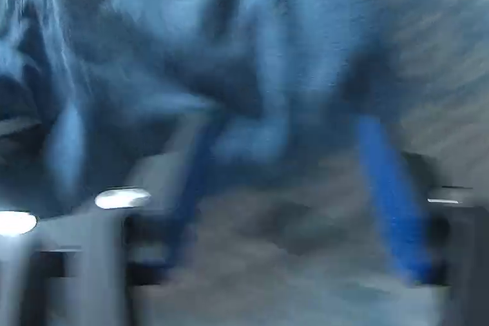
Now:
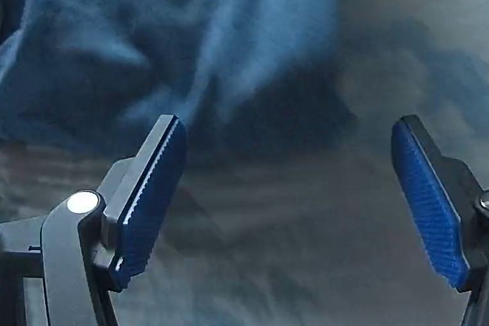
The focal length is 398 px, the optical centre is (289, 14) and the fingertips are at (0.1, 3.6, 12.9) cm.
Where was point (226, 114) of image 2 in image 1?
[314, 119]
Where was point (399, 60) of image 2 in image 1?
[427, 22]
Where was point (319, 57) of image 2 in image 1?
[380, 40]
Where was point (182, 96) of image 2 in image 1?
[258, 120]
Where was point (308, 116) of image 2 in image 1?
[383, 97]
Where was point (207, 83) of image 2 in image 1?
[284, 100]
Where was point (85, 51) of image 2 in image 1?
[151, 114]
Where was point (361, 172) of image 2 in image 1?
[434, 123]
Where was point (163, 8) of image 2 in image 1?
[207, 50]
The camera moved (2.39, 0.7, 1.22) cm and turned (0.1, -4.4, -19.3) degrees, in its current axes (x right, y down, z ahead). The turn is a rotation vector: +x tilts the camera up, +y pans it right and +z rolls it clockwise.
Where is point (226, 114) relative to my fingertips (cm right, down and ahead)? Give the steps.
In image 1: (314, 119)
Lens distortion: small
Without the rotation = (314, 119) rotated by (-0.1, 4.4, 19.3) degrees = (308, 128)
Disparity in x = 308 − 226 = 82 px
Pixels from centre = 308 − 289 = 19 px
Depth = (focal length × move right − pixels from centre × move ahead) ÷ disparity = (398 × 2.39 − 19 × 1.22) ÷ 82 = (951.22 − 23.18) ÷ 82 = 928.04 ÷ 82 = 11.3 cm
Right of the camera = (x − centre x) × depth ÷ focal length = (226 − 289) × 11.3 ÷ 398 = -1.8 cm
Down from the camera = (y − centre y) × depth ÷ focal length = (114 − 14) × 11.3 ÷ 398 = 2.8 cm
Offset = (right, down, depth) − fingertips = (-1.8, 2.8, 11.3) − (0.1, 3.6, 12.9) = (-1.9, -0.8, -1.6) cm
Would closing now pinch that exact spot? maybe
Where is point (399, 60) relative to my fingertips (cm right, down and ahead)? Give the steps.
In image 1: (427, 22)
Lens distortion: small
Without the rotation = (427, 22) rotated by (-0.1, 4.4, 19.3) degrees = (451, 75)
Disparity in x = 451 − 399 = 52 px
Pixels from centre = 451 − 289 = 162 px
Depth = (focal length × move right − pixels from centre × move ahead) ÷ disparity = (398 × 2.39 − 162 × 1.22) ÷ 52 = (951.22 − 197.64) ÷ 52 = 753.58 ÷ 52 = 14.5 cm
Right of the camera = (x − centre x) × depth ÷ focal length = (399 − 289) × 14.5 ÷ 398 = 4.0 cm
Down from the camera = (y − centre y) × depth ÷ focal length = (60 − 14) × 14.5 ÷ 398 = 1.7 cm
Offset = (right, down, depth) − fingertips = (4.0, 1.7, 14.5) − (0.1, 3.6, 12.9) = (3.9, -1.9, 1.6) cm
Would closing now pinch that exact spot? no
